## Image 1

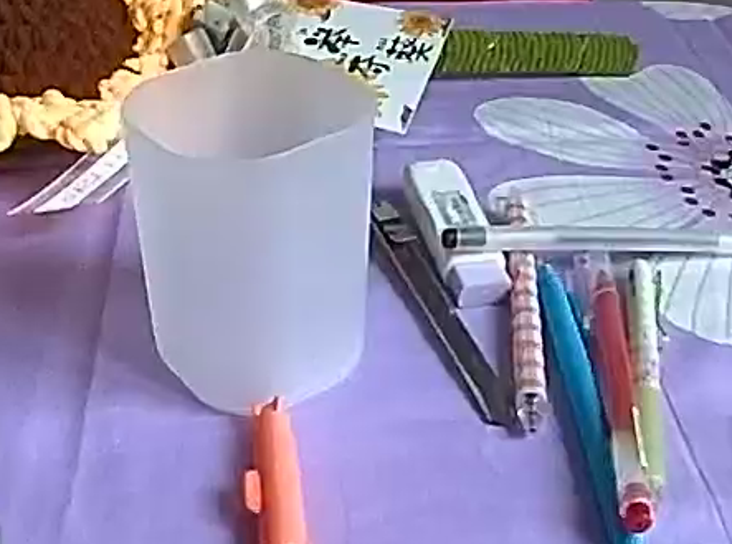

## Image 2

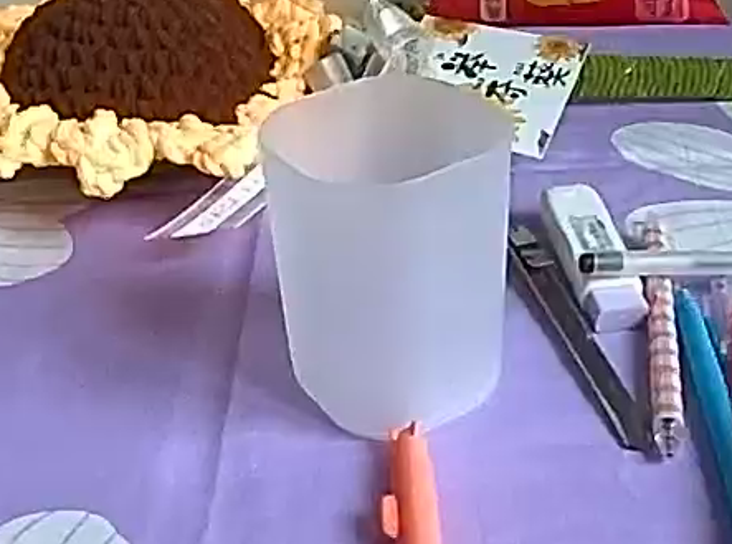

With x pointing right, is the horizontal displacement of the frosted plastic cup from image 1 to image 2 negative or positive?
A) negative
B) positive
B
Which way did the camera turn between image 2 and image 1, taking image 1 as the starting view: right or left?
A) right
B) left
B
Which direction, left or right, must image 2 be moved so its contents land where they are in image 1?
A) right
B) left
B
